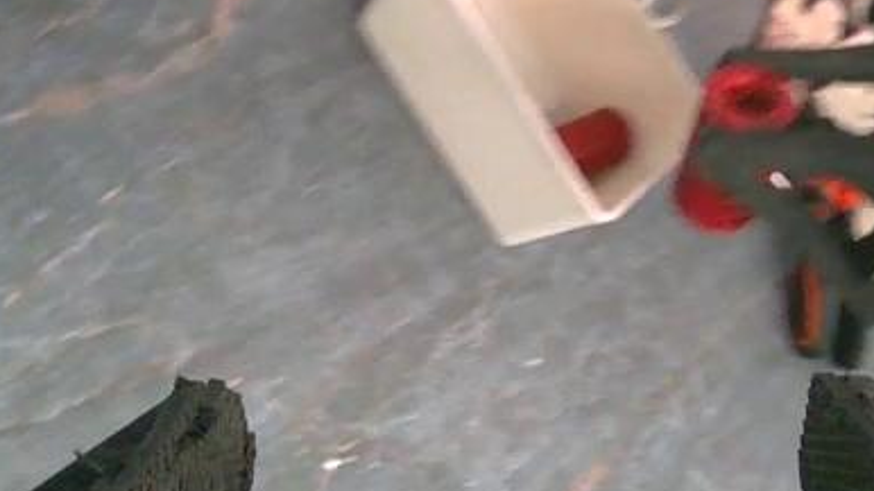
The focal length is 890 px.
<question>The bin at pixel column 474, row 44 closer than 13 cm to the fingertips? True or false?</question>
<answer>False</answer>
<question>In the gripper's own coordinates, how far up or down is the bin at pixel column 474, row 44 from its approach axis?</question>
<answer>Down: 4.7 cm</answer>
